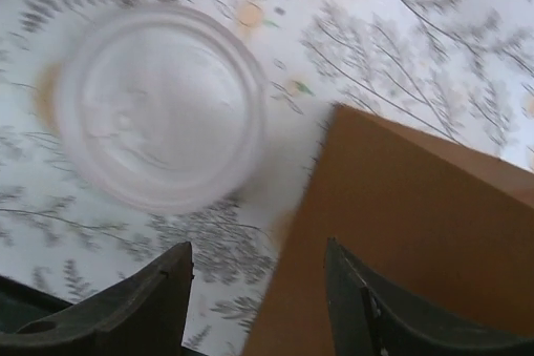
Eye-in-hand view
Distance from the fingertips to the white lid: 3.6 in.
